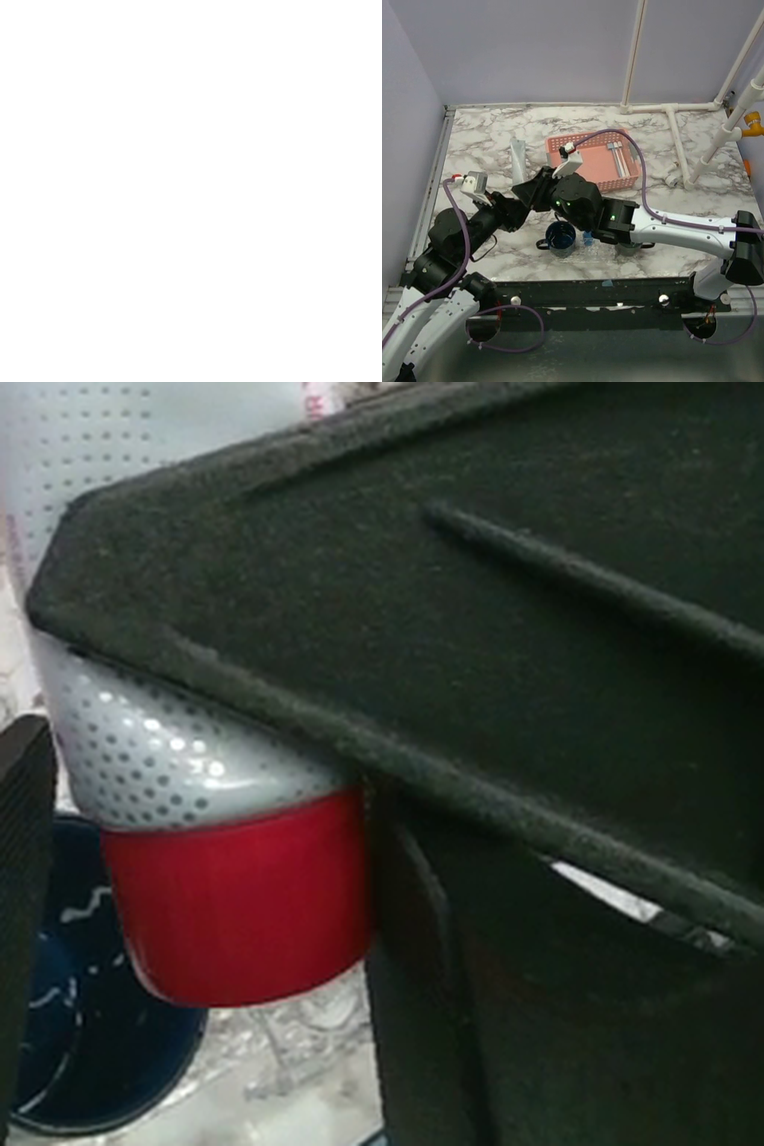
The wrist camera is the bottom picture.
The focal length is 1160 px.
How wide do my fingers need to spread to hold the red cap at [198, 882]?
approx. 2.5 centimetres

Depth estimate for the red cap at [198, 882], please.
approx. 10.9 centimetres

